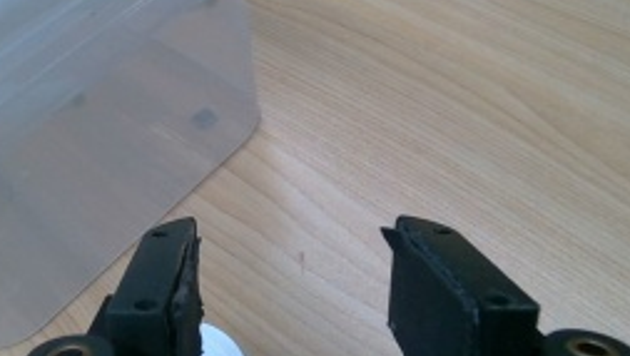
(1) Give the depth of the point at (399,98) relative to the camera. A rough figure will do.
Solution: 28 cm
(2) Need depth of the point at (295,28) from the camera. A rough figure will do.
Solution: 31 cm
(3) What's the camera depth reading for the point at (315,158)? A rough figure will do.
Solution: 26 cm
